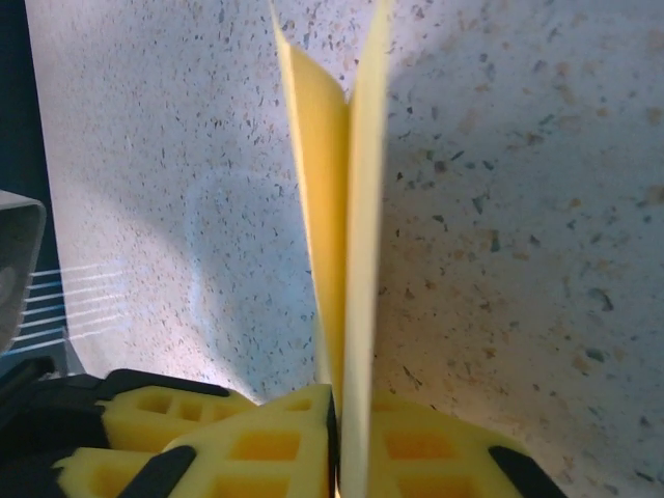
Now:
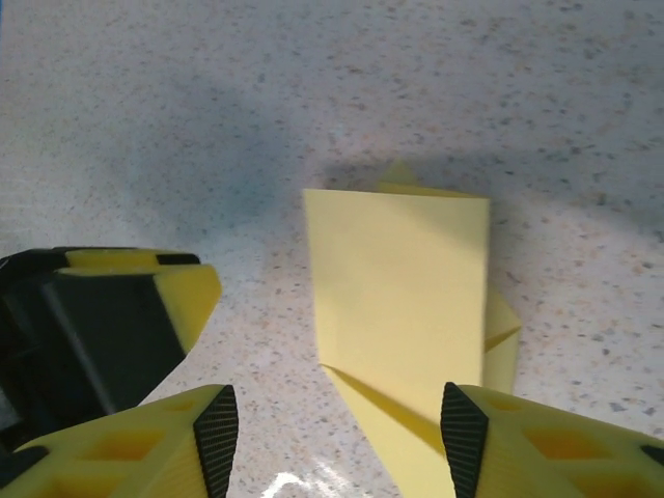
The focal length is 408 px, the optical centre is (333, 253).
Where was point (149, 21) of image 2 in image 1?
[100, 120]
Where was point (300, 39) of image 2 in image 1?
[176, 103]
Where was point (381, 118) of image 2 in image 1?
[246, 173]
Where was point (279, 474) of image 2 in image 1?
out of view
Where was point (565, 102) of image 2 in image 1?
[409, 94]
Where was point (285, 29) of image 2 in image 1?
[166, 96]
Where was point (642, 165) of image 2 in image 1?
[539, 170]
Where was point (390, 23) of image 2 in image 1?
[229, 56]
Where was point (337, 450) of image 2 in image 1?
out of view
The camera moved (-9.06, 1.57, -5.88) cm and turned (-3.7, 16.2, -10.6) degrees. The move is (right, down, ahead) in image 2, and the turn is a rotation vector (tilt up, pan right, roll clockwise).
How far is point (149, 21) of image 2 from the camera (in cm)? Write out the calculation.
Match in image 1: (100, 120)
Lens distortion: small
Without the rotation = (100, 120) rotated by (3.7, -16.2, 10.6) degrees = (-56, -11)
Disparity in x = -56 − 149 = -205 px
Pixels from centre = -56 − 333 = -389 px
Depth = (focal length × move right − pixels from centre × move ahead) ÷ disparity = (408 × (-9.06) − (-389) × (-5.88)) ÷ (-205) = (-3696.48 − 2287.32) ÷ (-205) = -5983.8 ÷ (-205) = 29.2 cm
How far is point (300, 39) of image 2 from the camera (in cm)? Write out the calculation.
Match in image 1: (176, 103)
Lens distortion: small
Without the rotation = (176, 103) rotated by (3.7, -16.2, 10.6) degrees = (57, 1)
Disparity in x = 57 − 300 = -243 px
Pixels from centre = 57 − 333 = -276 px
Depth = (focal length × move right − pixels from centre × move ahead) ÷ disparity = (408 × (-9.06) − (-276) × (-5.88)) ÷ (-243) = (-3696.48 − 1622.88) ÷ (-243) = -5319.36 ÷ (-243) = 21.9 cm
